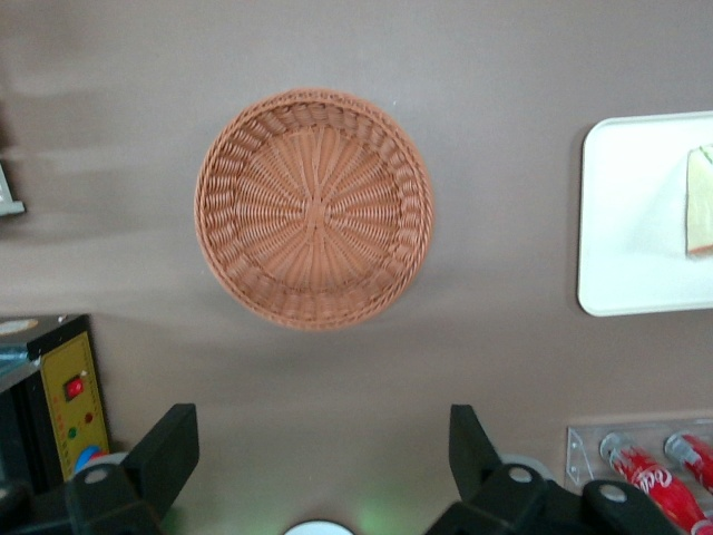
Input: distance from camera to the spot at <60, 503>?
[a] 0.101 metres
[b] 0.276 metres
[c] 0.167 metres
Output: [a] 0.101 metres
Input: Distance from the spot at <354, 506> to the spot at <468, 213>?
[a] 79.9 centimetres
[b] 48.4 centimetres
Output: [b] 48.4 centimetres
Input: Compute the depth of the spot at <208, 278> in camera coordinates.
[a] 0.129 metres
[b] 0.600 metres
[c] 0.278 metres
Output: [b] 0.600 metres
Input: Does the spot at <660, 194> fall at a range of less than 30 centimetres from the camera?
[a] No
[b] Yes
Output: [a] No
